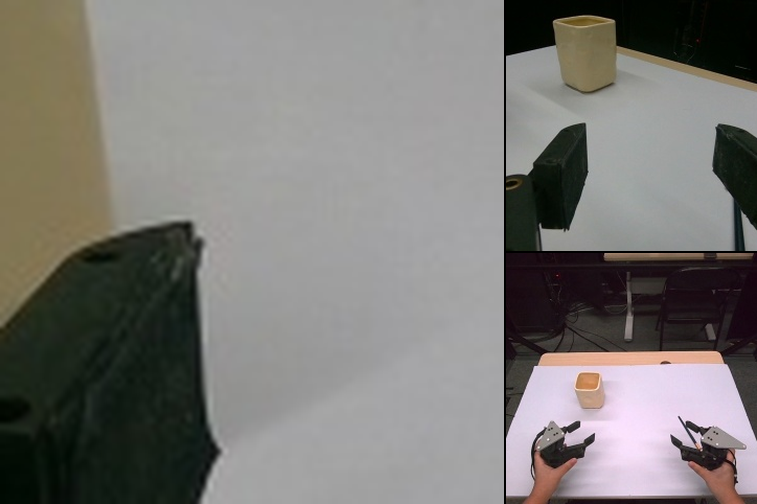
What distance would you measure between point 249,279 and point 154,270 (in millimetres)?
163

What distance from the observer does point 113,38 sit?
36.4 centimetres

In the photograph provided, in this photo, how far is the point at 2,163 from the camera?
214 millimetres

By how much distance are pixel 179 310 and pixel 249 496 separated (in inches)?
4.62

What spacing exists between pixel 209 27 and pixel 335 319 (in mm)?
153

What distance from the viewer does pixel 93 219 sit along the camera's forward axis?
0.770ft

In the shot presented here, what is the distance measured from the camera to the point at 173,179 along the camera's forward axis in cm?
29.6

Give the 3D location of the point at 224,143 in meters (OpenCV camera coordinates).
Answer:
(-0.006, -0.030, 0.309)

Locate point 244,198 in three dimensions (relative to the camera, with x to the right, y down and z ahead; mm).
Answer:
(-1, -14, 287)

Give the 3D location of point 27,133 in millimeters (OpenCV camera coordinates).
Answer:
(-40, -22, 213)

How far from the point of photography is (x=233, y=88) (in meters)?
0.334

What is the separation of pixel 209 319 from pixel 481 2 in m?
0.191

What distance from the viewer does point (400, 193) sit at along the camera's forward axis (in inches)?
11.28

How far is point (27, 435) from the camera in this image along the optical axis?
73mm

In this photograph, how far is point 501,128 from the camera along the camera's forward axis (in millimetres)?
312

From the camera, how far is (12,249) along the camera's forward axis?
0.738ft

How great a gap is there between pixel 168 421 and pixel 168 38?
0.928ft
